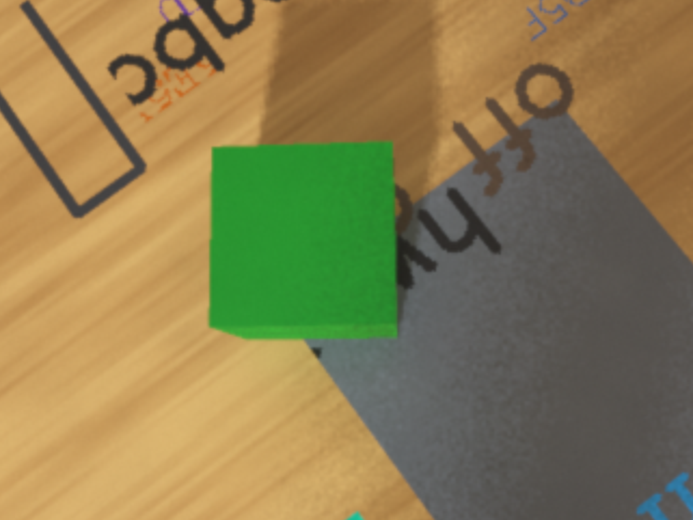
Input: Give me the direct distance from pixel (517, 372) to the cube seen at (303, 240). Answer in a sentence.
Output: The distance from pixel (517, 372) to the cube seen at (303, 240) is 76 millimetres.
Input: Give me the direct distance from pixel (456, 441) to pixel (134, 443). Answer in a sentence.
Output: The distance from pixel (456, 441) to pixel (134, 443) is 91 millimetres.
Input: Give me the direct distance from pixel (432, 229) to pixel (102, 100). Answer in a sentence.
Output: The distance from pixel (432, 229) to pixel (102, 100) is 108 millimetres.
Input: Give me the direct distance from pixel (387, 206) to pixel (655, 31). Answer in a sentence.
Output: The distance from pixel (387, 206) to pixel (655, 31) is 109 millimetres.
